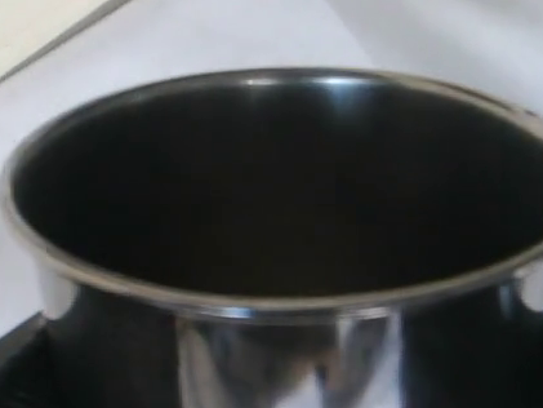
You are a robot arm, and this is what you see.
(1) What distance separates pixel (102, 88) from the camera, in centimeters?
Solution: 50.2
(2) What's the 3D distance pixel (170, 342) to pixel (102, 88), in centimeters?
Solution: 46.2
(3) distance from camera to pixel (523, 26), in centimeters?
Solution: 53.4
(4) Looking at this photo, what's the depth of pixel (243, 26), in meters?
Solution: 0.512
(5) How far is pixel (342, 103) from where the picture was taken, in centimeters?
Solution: 12.9
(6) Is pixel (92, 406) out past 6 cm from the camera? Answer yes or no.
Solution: yes
